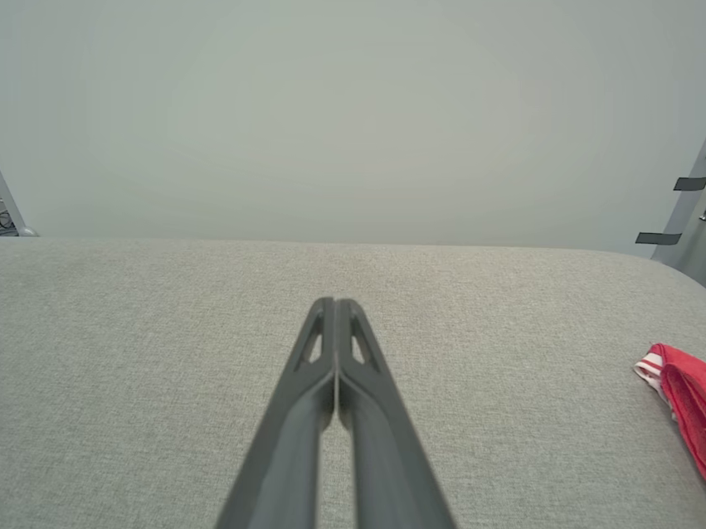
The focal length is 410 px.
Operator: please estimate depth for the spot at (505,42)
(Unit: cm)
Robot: 54.5 centimetres
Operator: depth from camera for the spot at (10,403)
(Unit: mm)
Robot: 267 millimetres
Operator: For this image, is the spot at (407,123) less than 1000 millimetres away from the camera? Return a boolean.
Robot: true
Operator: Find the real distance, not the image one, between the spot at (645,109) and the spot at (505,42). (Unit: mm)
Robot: 217 millimetres
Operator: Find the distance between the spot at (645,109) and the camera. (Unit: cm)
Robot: 57.7 centimetres
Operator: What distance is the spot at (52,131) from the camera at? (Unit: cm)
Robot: 66.3 centimetres
